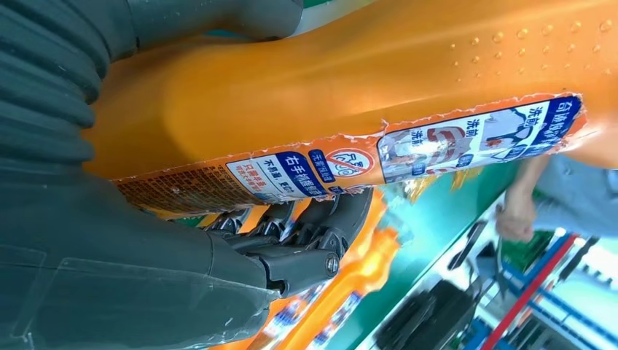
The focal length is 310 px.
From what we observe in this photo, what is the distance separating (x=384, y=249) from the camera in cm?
45.1

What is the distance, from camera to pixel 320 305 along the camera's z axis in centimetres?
41.5

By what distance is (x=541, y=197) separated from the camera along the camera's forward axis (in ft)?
3.14

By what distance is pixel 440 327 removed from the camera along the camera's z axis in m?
0.85

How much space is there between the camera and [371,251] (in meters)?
0.44

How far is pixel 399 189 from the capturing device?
20.00 inches

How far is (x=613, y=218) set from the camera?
809 mm
